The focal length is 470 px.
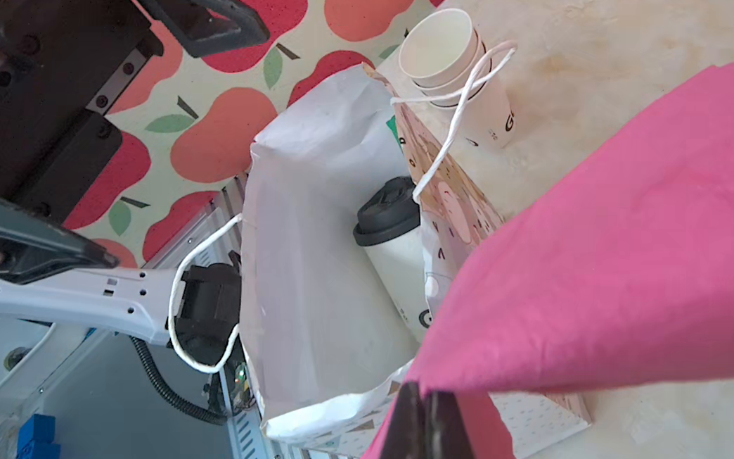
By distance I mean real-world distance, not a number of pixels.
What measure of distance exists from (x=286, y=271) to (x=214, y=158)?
53.6 centimetres

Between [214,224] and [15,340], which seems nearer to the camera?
[214,224]

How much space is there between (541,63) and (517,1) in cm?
12.8

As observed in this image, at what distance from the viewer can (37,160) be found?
19.7 cm

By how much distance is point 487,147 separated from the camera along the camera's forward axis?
55.2cm

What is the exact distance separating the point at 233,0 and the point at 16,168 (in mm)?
100

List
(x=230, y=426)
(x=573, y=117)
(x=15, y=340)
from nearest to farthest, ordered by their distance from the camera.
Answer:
(x=573, y=117)
(x=230, y=426)
(x=15, y=340)

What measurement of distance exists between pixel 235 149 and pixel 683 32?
26.98 inches

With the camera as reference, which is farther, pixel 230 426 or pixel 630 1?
pixel 230 426

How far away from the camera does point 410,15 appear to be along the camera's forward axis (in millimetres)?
805

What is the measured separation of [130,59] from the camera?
216 mm

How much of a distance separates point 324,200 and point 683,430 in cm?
33.1

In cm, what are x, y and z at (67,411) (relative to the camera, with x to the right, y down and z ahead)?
(-46.2, 25.3, 85.8)

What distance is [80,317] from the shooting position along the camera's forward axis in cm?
49.5

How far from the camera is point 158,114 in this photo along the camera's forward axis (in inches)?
29.35

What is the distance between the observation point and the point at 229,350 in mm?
545

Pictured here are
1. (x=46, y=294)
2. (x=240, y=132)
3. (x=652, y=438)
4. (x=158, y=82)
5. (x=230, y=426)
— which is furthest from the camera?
(x=240, y=132)

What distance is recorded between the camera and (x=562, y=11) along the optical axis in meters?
0.581

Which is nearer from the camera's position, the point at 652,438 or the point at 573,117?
the point at 652,438

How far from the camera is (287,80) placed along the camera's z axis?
2.586ft

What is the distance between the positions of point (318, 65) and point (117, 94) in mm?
618

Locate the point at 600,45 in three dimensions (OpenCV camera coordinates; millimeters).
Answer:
(288, -211, 528)

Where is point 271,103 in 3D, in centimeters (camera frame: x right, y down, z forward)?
(-15.9, -20.5, 80.2)
